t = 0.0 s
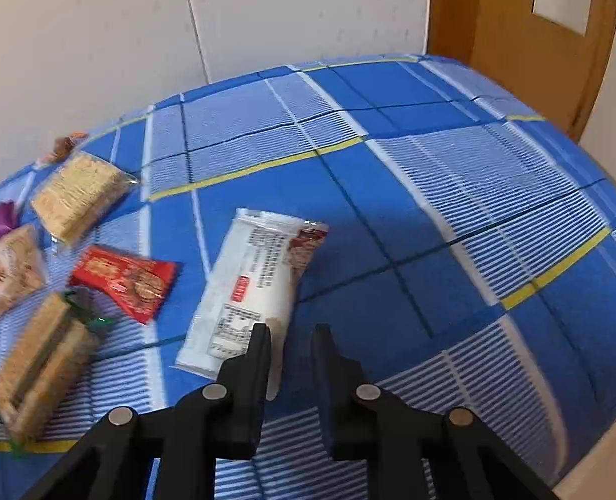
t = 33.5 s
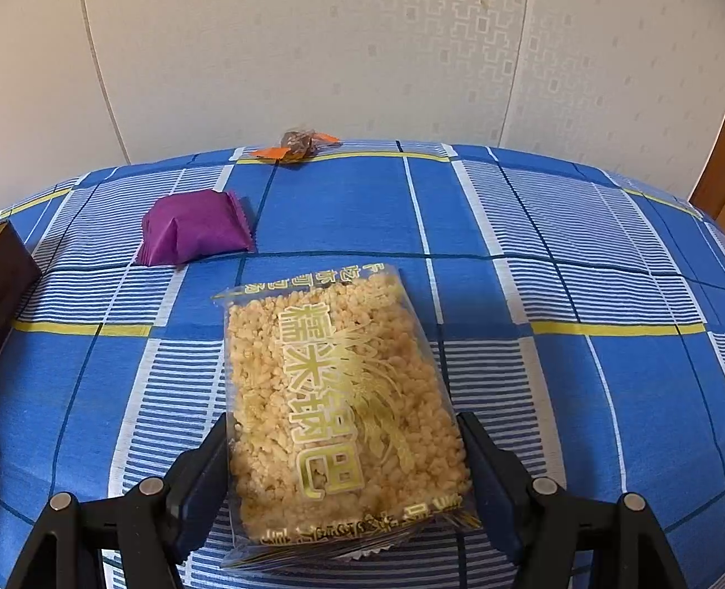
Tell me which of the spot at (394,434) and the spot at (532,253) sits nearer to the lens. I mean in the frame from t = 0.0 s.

The spot at (394,434).

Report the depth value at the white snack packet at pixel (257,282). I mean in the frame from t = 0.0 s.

5.6 in.

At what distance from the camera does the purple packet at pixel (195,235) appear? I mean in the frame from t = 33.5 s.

6.3 in.

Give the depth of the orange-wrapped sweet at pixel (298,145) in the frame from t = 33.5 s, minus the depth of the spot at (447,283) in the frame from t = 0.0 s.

3.0 in.

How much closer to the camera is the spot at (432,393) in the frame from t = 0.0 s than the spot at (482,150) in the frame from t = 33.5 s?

5.6 in.

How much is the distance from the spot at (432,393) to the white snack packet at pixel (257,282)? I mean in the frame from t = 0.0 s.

3.8 in.

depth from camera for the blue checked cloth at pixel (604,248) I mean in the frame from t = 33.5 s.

7.5 in.

